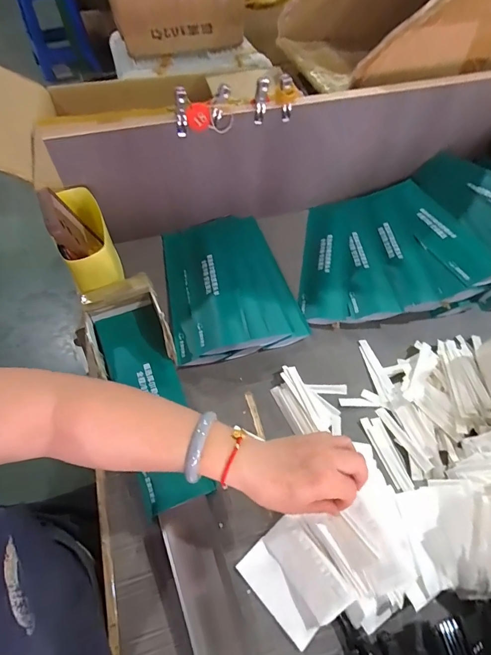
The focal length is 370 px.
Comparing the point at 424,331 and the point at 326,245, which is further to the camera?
the point at 326,245

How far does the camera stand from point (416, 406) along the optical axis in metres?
0.49

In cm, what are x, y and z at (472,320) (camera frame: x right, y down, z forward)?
(36.5, -1.2, 60.0)

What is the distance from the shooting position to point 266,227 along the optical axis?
700 mm

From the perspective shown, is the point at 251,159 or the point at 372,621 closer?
the point at 372,621

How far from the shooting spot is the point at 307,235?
688 millimetres

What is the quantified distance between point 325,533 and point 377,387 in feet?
0.69

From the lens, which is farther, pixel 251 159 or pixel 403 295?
pixel 251 159

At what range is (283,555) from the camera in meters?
0.40

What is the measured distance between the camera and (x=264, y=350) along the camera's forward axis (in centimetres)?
55.1

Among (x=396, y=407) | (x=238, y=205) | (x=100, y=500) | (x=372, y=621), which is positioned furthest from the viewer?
(x=238, y=205)

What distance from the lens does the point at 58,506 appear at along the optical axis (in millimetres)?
486

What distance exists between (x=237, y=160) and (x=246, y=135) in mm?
56

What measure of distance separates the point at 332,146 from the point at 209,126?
22.2 cm

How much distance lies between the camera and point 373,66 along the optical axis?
60.0 centimetres

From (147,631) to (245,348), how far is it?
33.1cm

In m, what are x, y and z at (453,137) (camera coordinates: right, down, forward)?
(0.367, -0.335, 0.659)

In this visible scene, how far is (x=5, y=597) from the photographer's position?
0.779 ft

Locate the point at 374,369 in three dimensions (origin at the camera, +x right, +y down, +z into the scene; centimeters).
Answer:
(18.5, 6.1, 53.5)

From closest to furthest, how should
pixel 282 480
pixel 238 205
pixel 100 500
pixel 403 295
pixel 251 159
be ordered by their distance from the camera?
pixel 282 480 < pixel 100 500 < pixel 403 295 < pixel 251 159 < pixel 238 205

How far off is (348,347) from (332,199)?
0.33 metres

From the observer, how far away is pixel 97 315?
1.750ft

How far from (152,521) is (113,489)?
61 millimetres
